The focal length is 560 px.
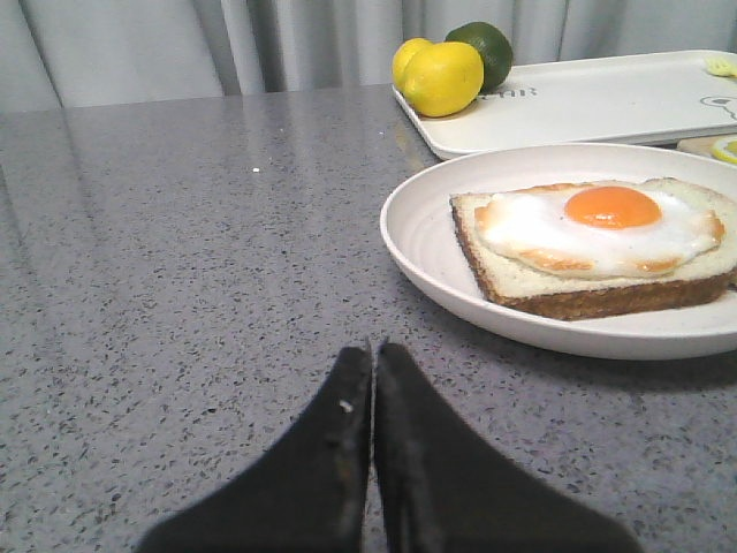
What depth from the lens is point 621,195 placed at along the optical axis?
273 mm

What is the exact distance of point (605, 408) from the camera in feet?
0.636

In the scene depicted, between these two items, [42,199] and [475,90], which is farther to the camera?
[475,90]

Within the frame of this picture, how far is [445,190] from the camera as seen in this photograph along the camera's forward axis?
0.334 meters

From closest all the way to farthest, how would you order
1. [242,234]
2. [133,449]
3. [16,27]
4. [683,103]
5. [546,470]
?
[546,470]
[133,449]
[242,234]
[683,103]
[16,27]

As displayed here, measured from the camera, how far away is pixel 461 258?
287 millimetres

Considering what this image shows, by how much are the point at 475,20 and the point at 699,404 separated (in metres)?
0.569

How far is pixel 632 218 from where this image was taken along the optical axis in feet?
0.847

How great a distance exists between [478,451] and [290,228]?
27.4 cm

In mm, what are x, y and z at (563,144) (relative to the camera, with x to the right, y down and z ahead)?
(120, -65, 349)

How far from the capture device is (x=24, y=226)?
374 millimetres

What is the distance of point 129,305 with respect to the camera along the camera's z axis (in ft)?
0.907

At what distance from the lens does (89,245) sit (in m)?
0.339

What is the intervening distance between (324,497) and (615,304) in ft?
0.639

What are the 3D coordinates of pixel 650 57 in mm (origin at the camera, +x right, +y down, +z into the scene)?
(311, -215, 630)

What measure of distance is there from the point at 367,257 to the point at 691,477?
0.175 metres

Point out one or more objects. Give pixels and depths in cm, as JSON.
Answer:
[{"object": "plate", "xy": [428, 247], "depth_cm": 29.3}, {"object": "sandwich", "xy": [599, 242], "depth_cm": 24.5}]

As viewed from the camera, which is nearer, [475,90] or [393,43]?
[475,90]
